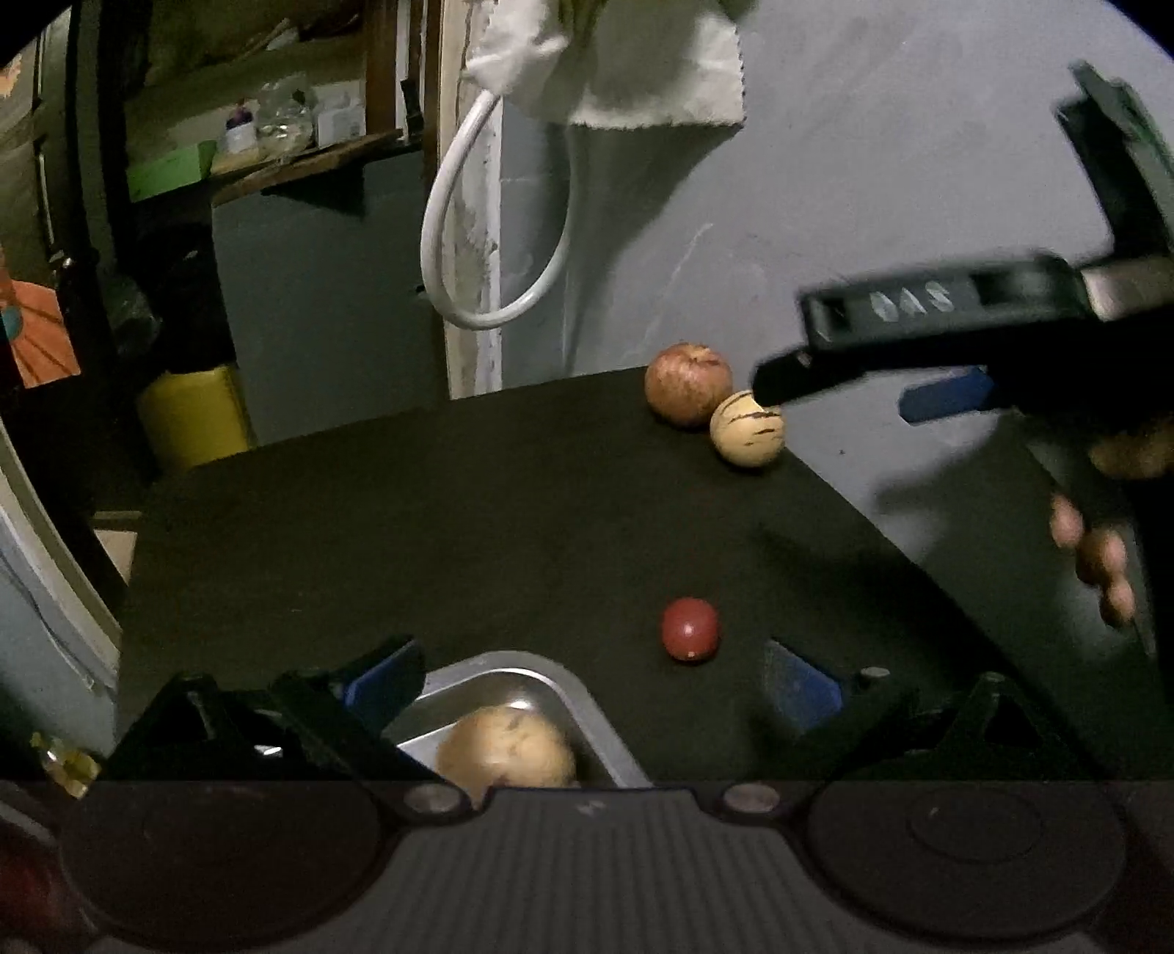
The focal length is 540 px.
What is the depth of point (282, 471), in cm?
33.8
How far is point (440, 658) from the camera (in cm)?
24.6
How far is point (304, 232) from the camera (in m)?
0.761
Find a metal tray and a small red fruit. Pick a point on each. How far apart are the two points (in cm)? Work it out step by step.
Metal tray: pixel (523, 680), depth ≈ 22.8 cm
Small red fruit: pixel (690, 634), depth ≈ 24.2 cm
Difference in the image plane ≈ 7.7 cm
Depth difference = 24.2 - 22.8 = 1.4 cm
Straight-line distance = √(difference in the image plane² + depth difference²) = √(7.7² + 1.4²) = 7.8 cm
